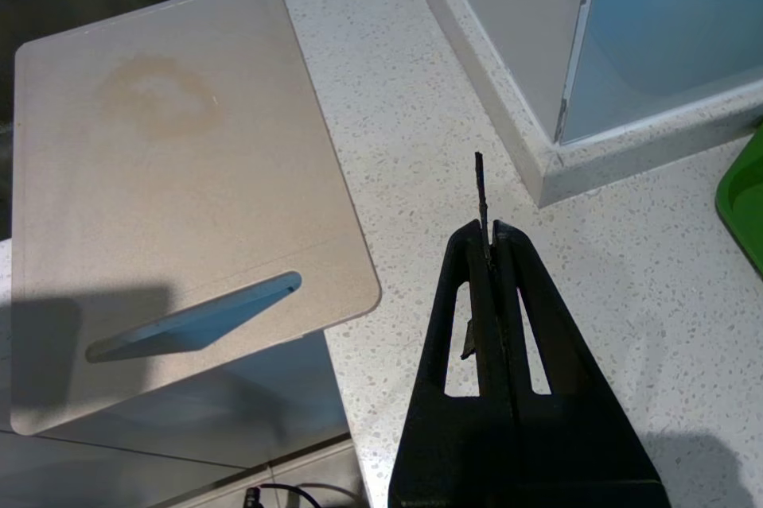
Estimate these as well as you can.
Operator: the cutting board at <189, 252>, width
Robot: 24.6 centimeters
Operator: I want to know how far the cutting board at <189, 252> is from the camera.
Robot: 37.4 centimeters
